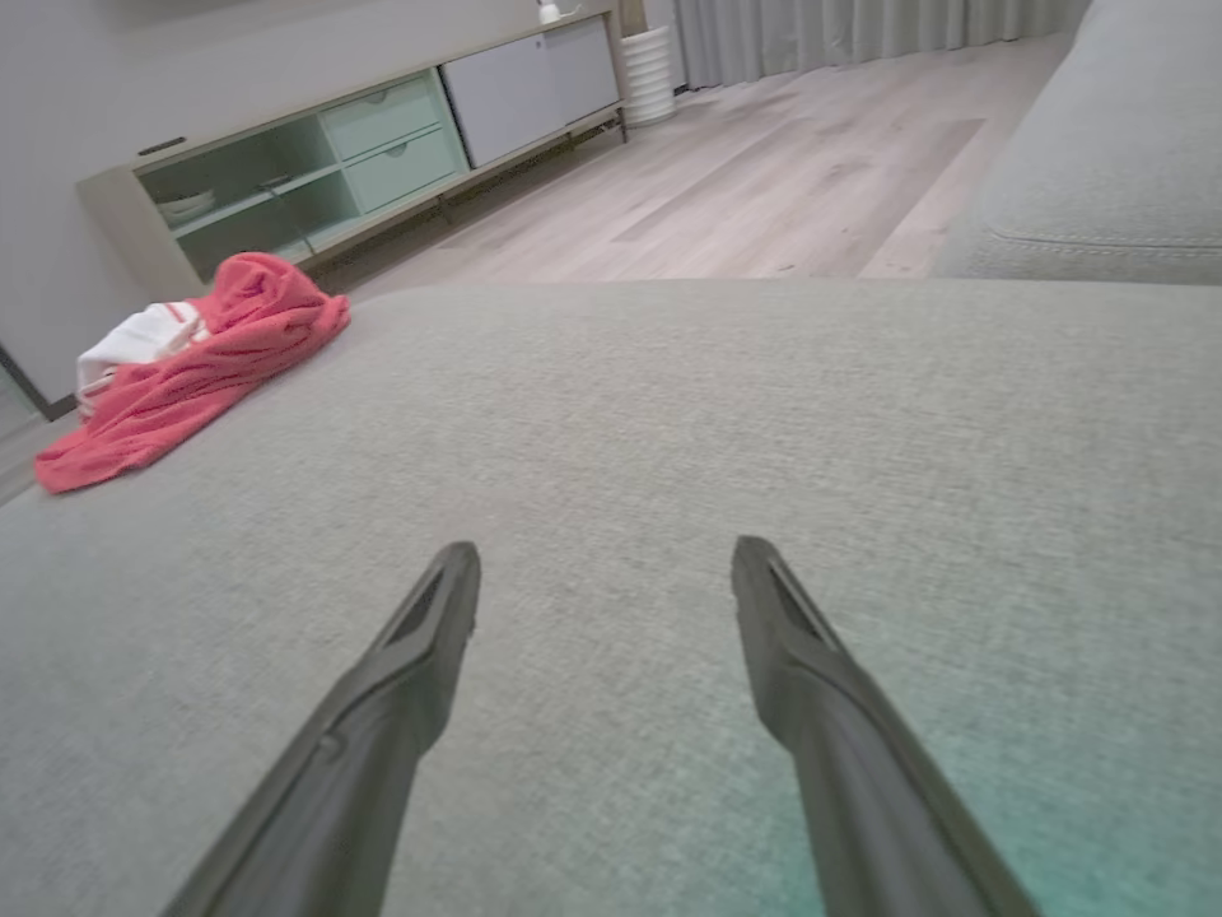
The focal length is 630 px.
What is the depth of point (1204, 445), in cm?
14.3
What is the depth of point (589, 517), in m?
0.181
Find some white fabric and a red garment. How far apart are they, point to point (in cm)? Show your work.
White fabric: at (157, 329), depth ≈ 39.8 cm
Red garment: at (275, 320), depth ≈ 36.3 cm
Difference in the image plane ≈ 9.7 cm
Depth difference = 39.8 - 36.3 = 3.5 cm
Straight-line distance = √(difference in the image plane² + depth difference²) = √(9.7² + 3.5²) = 10.3 cm
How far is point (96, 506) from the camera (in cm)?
30.0
